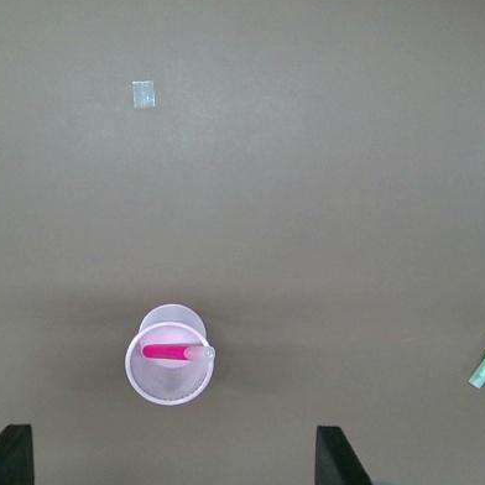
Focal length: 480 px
The pink marker at 157,350, relative to the gripper: left side or right side?
Left.
Given the gripper's current pointing direction, how far ahead of the fingertips is the pink marker at 157,350?
Around 0.381 meters.
